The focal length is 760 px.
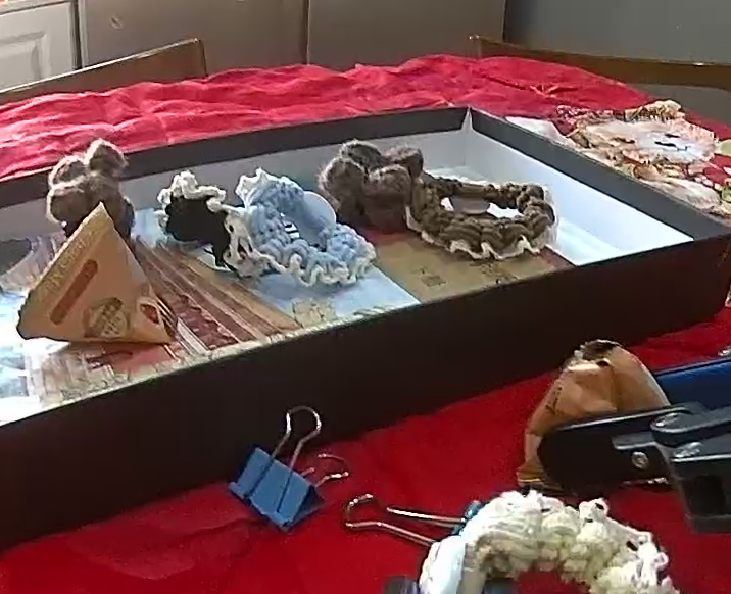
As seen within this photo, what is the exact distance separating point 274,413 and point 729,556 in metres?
0.140

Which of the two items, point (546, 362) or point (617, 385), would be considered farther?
point (546, 362)

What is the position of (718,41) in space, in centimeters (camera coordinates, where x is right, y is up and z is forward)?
(59.4, 46.7, 117.3)

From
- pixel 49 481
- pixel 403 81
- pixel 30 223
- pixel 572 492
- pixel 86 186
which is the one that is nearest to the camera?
pixel 49 481

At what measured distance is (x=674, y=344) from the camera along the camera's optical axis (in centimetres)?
29.4

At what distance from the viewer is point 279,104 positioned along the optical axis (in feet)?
2.015

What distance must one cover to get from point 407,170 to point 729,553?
0.768 feet

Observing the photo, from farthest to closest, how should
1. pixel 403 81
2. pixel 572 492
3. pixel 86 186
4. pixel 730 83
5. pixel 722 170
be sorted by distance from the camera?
pixel 730 83
pixel 403 81
pixel 722 170
pixel 86 186
pixel 572 492

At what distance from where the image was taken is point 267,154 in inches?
16.34

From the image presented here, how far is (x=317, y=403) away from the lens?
0.227 metres

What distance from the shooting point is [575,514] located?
158 millimetres

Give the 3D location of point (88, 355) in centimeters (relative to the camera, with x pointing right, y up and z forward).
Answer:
(-10.3, -1.9, 27.0)

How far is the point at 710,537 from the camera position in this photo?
0.198 meters

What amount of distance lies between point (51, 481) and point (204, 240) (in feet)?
0.496

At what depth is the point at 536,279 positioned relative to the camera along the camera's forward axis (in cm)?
25.1

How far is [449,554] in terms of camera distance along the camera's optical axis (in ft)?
0.479

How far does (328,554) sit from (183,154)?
0.853 feet

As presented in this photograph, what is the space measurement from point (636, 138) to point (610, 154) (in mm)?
52

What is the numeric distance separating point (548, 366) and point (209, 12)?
132.8 cm

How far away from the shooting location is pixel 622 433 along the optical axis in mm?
194

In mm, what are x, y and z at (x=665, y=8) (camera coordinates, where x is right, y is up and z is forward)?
(537, 558, 1274)

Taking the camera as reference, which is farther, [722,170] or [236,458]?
[722,170]
